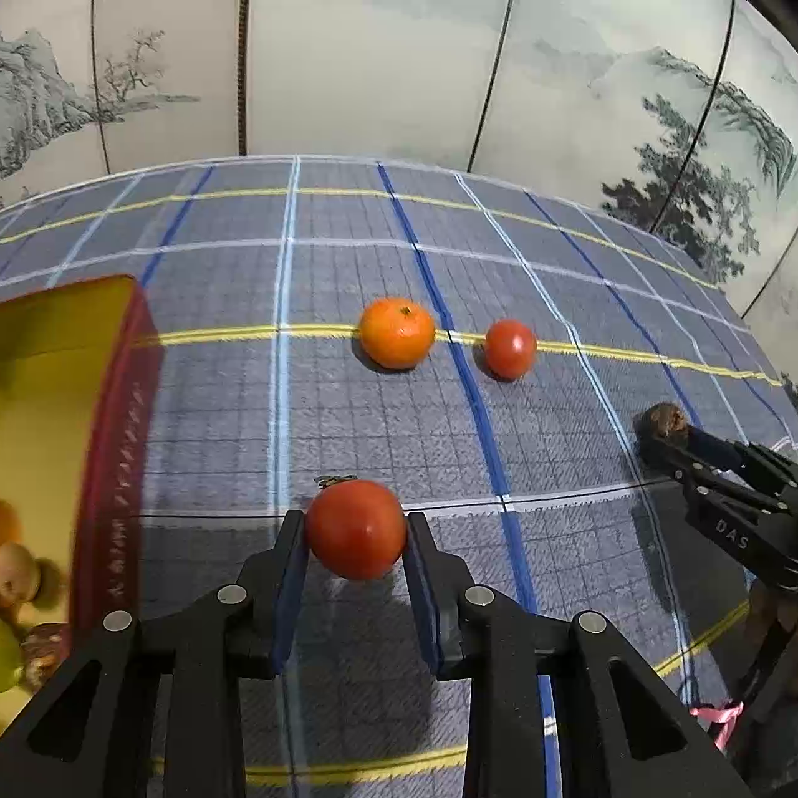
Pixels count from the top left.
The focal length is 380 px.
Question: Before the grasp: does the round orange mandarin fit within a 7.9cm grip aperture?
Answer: Yep.

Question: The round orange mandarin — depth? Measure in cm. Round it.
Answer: 18cm.

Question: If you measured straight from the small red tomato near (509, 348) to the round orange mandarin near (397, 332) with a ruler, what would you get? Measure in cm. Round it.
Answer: 6cm.

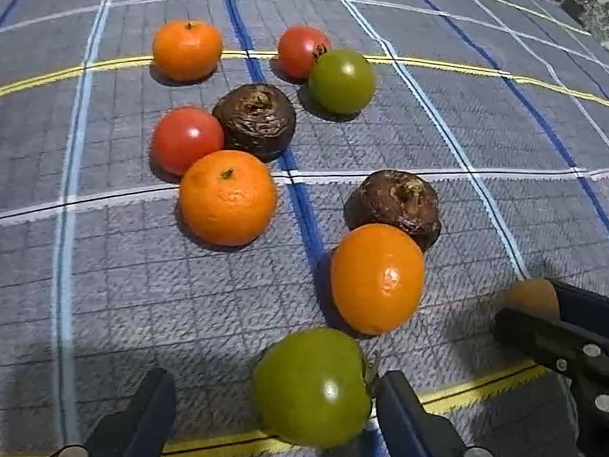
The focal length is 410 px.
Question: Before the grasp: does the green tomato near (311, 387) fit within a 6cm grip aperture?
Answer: Yep.

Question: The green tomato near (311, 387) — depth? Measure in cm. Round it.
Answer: 11cm.

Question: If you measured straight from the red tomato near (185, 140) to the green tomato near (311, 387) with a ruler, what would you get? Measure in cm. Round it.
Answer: 11cm.

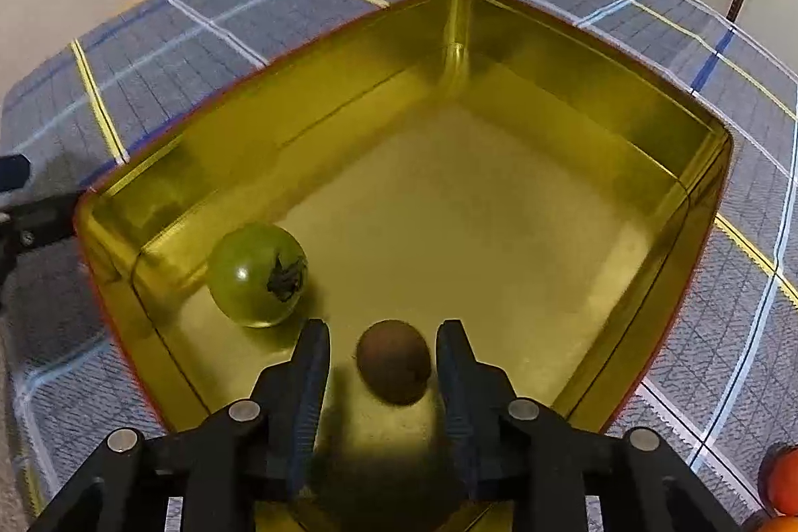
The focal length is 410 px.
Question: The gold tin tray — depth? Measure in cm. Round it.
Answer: 17cm.

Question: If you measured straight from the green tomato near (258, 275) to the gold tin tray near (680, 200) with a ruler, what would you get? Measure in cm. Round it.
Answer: 20cm.

